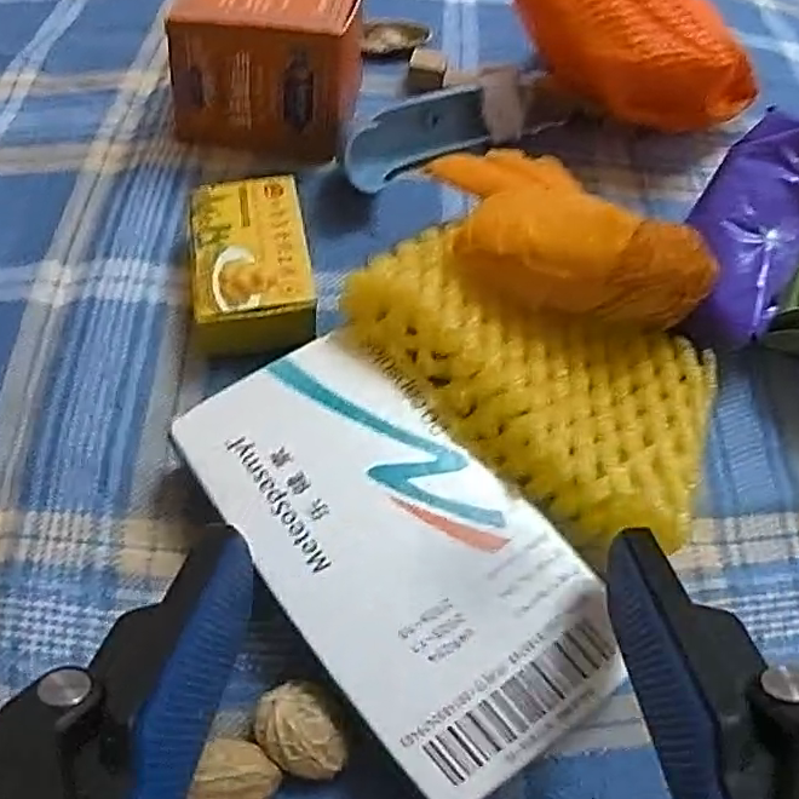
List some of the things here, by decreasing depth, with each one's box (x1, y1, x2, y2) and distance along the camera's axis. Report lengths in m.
small yellow box: [190, 176, 316, 356], 0.160 m
yellow foam net: [341, 229, 715, 552], 0.145 m
orange wrapped candy: [427, 149, 718, 329], 0.145 m
peanut: [253, 682, 347, 781], 0.117 m

